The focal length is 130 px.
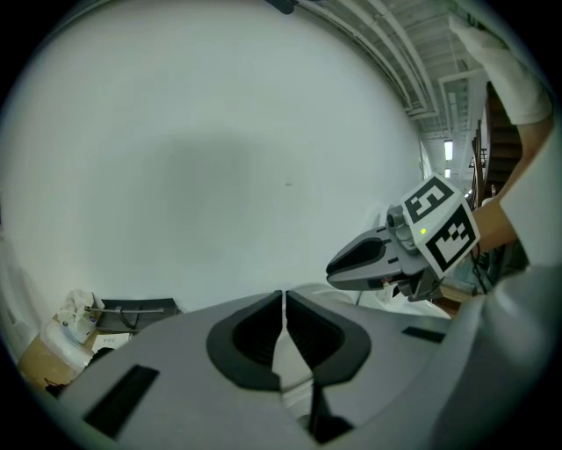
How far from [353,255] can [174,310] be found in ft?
1.664

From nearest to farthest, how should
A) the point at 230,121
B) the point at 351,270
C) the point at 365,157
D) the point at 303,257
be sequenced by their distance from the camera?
the point at 351,270
the point at 230,121
the point at 303,257
the point at 365,157

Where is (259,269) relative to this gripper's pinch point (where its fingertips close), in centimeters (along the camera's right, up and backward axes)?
(-8.1, -9.6, -32.2)

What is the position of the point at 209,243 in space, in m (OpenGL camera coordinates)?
(-0.208, -0.054, -0.356)

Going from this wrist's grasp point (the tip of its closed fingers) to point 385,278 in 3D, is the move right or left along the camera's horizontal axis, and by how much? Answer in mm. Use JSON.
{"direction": "right", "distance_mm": 111}

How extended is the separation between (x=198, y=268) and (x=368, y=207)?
0.859m

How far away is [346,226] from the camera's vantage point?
1.991 ft

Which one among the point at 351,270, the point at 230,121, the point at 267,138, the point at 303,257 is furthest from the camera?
the point at 303,257

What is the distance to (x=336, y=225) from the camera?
57.4 centimetres

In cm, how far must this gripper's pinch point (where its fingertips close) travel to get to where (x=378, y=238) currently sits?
15.7

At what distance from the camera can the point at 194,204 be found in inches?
12.87

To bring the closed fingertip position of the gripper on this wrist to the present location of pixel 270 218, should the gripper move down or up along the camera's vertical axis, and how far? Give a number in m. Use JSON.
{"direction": "up", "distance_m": 0.076}

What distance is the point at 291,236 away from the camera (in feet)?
1.558

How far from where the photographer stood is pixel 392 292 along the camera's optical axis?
0.557m

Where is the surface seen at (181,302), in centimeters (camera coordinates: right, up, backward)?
(-31.7, -24.6, -32.6)

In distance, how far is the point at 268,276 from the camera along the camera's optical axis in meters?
0.449

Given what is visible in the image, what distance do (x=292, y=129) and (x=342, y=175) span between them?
11.76 inches

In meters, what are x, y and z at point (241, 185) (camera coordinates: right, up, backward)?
(-0.118, 0.121, -0.379)

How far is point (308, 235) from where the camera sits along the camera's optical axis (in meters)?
0.508

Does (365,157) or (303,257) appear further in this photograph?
(365,157)

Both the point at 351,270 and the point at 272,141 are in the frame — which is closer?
the point at 351,270

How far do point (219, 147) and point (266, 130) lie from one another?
0.550 feet

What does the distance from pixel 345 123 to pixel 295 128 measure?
1.126 feet

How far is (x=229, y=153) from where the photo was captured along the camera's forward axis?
1.146 feet

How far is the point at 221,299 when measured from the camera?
15.08 inches

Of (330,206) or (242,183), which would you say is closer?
(242,183)

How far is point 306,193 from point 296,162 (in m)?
0.121
